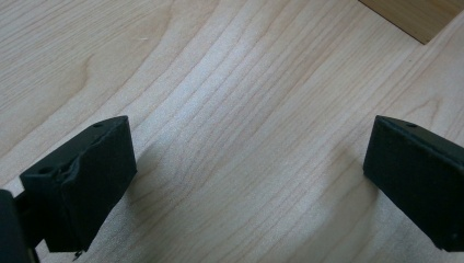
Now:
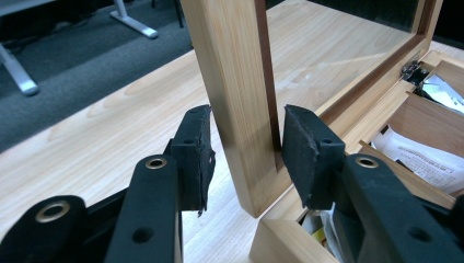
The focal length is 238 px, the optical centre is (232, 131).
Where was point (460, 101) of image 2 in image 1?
out of view
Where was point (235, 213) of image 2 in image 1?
out of view
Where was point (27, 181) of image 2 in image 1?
out of view
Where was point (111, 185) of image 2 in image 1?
out of view
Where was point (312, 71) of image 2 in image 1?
out of view
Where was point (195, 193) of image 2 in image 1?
on the gripper
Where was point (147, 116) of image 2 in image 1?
out of view
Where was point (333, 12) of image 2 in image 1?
out of view
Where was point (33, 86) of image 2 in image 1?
out of view
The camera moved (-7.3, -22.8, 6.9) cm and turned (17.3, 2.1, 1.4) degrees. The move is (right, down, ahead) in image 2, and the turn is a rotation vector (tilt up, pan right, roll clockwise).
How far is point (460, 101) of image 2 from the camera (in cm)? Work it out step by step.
In image 1: out of view, so can't triangulate
Estimated depth ≈ 19.8 cm
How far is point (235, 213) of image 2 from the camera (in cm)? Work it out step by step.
In image 1: out of view, so can't triangulate
Estimated depth ≈ 19.0 cm
